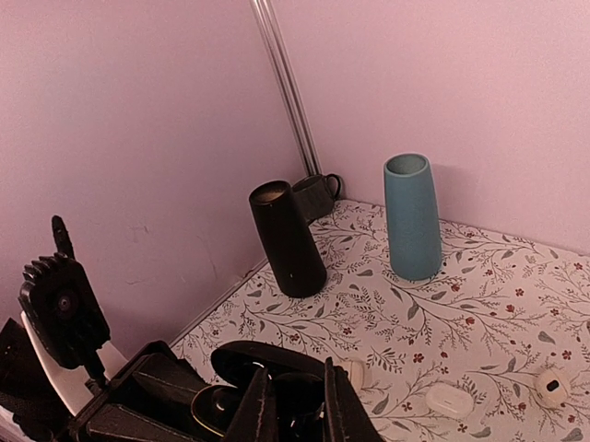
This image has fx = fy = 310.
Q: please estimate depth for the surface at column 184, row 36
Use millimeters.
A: 521 millimeters
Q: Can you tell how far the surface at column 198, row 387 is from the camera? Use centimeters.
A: 13.2 centimeters
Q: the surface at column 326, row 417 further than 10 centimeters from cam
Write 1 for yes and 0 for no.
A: 0
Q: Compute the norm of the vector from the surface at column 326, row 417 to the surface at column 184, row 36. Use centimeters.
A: 65.3 centimeters
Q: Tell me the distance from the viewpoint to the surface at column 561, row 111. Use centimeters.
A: 35.1 centimeters
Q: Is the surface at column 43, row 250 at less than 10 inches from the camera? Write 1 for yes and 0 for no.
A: 0
